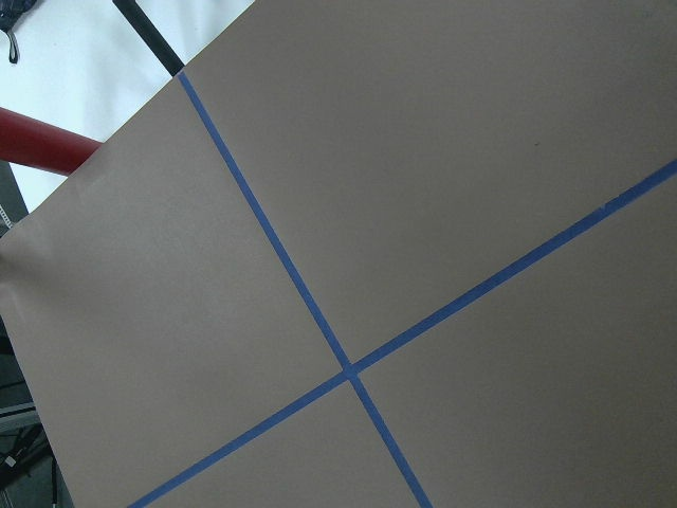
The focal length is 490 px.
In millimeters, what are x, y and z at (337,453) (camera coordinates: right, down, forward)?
(-1, 190, 475)

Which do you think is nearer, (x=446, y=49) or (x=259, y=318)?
(x=446, y=49)

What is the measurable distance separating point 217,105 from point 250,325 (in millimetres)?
249

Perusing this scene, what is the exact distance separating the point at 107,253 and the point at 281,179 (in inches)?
9.75

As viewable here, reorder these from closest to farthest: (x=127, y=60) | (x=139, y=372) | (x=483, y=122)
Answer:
(x=483, y=122) < (x=139, y=372) < (x=127, y=60)

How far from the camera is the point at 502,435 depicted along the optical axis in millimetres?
423

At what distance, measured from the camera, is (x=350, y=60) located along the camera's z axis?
1.634 ft

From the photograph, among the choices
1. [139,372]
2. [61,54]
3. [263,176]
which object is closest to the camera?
[263,176]

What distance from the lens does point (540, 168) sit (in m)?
0.427

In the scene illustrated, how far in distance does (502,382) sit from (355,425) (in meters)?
0.144

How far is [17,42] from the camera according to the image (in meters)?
0.826

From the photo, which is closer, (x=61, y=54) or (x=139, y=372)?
(x=139, y=372)

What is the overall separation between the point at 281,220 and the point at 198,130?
0.502 ft

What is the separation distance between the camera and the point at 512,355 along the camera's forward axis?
1.395 feet

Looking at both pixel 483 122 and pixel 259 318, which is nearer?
pixel 483 122

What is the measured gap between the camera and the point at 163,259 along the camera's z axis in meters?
0.567

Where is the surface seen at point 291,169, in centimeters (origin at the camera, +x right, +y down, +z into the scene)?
(-5.0, -9.1, 51.4)

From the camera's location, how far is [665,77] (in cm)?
39.7

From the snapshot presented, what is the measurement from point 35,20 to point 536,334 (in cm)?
90.5

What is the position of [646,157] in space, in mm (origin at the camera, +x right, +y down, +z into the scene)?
(250, -81, 398)

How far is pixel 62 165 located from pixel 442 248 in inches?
19.48

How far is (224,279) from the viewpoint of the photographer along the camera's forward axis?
1.756ft

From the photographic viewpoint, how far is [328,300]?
0.490 metres
